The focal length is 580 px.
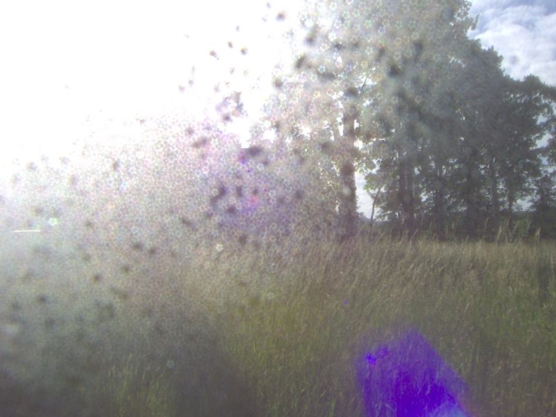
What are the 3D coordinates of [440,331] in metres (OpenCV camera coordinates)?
(1.22, 0.88, 4.21)

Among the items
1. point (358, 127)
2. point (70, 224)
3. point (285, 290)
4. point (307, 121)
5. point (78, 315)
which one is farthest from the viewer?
point (70, 224)

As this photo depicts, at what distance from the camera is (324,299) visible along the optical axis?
4618 millimetres

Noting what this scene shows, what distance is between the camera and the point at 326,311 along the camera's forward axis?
4983 mm

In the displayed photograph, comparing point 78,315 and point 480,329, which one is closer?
point 480,329

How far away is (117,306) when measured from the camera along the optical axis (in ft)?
19.8

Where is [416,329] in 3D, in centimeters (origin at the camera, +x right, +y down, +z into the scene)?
(103, 87, 419)

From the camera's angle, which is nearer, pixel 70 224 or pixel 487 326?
pixel 487 326

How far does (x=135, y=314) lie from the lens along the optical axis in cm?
594

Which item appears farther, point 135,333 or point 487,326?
point 135,333

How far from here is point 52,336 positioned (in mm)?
5637

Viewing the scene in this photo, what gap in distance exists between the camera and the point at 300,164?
65.6 feet

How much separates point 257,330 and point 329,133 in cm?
1552

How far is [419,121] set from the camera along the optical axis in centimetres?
1841

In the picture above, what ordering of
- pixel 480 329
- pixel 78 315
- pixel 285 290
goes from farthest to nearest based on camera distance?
pixel 78 315
pixel 285 290
pixel 480 329

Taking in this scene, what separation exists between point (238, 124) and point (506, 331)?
42089 mm

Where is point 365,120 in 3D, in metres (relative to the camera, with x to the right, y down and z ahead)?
(3.15, -3.03, 20.75)

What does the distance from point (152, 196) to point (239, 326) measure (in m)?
23.3

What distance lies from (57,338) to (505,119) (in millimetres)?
45026

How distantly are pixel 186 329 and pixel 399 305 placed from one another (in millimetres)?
1748

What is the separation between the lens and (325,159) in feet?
65.6

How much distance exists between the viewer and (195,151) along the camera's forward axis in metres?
22.9

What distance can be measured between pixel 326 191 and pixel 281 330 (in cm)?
1789
